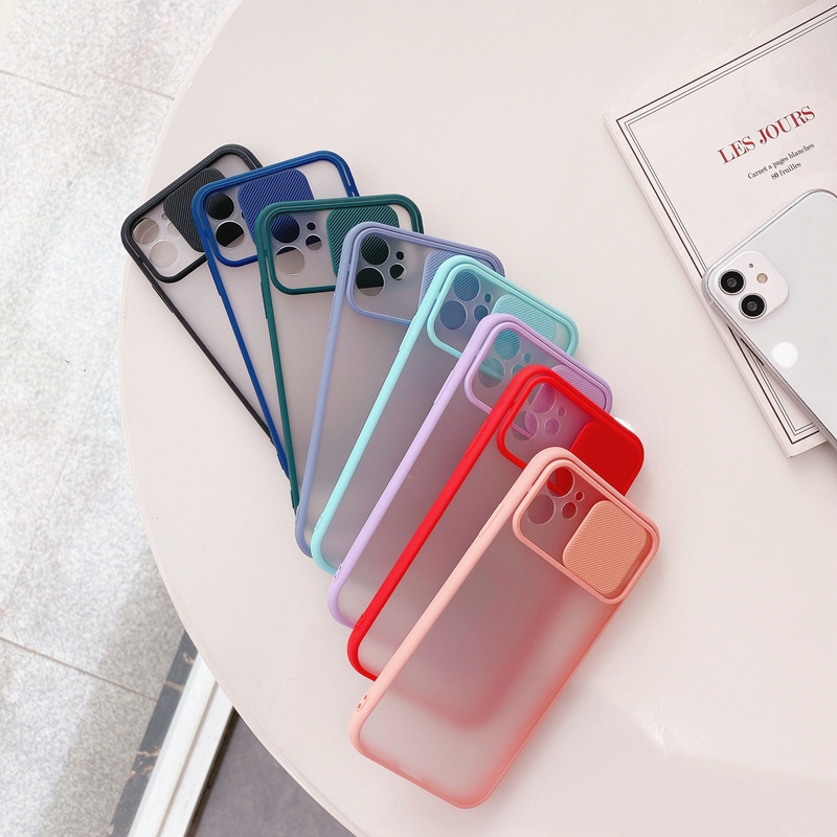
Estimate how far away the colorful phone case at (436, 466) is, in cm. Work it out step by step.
Endpoints: (328, 607), (602, 380)
Physical size: about 16.1 cm
Size in the image = sqrt((602 - 328)^2 + (607 - 380)^2) = 356 px
Focal length: about 840 px
Depth = focal length * physical size / size in the image = 840 * 16.1 / 356 = 38.0 cm
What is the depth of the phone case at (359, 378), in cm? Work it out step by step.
Endpoints: (496, 256), (299, 545)
Physical size: about 16.2 cm
Size in the image = sqrt((496 - 299)^2 + (545 - 256)^2) = 350 px
Depth = focal length * physical size / size in the image = 840 * 16.2 / 350 = 38.9 cm
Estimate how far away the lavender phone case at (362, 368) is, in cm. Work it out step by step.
Endpoints: (493, 253), (296, 540)
Physical size: about 16.1 cm
Size in the image = sqrt((493 - 296)^2 + (540 - 253)^2) = 348 px
Depth = focal length * physical size / size in the image = 840 * 16.1 / 348 = 38.9 cm
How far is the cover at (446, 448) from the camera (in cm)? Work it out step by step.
Endpoints: (328, 608), (602, 379)
Physical size: about 16.2 cm
Size in the image = sqrt((602 - 328)^2 + (608 - 379)^2) = 357 px
Depth = focal length * physical size / size in the image = 840 * 16.2 / 357 = 38.1 cm
